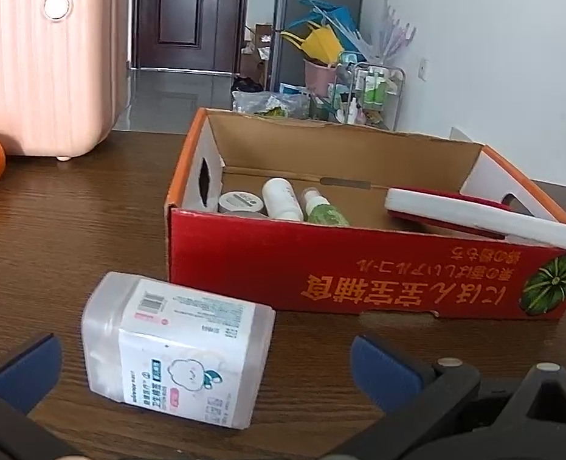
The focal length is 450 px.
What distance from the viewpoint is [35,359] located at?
0.353 feet

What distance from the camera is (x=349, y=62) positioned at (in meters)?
2.204

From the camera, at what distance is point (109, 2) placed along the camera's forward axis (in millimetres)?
402

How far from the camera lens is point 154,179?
1.490 feet

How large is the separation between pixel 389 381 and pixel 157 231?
289 mm

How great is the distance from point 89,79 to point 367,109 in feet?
5.522

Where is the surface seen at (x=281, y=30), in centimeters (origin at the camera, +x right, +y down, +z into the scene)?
(2.1, -127.8, 274.5)

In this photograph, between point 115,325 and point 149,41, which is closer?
point 115,325

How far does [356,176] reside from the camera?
0.501 m

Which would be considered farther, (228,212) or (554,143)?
(554,143)

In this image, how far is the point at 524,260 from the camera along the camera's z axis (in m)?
0.294

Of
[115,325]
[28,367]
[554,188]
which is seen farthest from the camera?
[554,188]

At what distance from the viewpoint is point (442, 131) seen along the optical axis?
1598 mm

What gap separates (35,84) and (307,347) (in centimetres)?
37.0

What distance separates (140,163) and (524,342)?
418mm

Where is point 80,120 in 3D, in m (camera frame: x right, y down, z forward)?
(-0.209, -0.115, 0.432)

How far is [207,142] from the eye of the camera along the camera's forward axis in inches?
16.49

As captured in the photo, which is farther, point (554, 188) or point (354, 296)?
point (554, 188)

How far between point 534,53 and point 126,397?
4.098ft

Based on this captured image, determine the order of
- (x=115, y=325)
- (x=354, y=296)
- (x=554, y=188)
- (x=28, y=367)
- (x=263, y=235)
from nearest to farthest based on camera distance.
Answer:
(x=28, y=367), (x=115, y=325), (x=263, y=235), (x=354, y=296), (x=554, y=188)

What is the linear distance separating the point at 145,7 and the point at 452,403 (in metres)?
4.874

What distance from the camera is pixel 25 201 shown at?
37.9 cm

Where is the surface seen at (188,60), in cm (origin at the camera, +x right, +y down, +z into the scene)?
(-95.3, -177.8, 446.4)
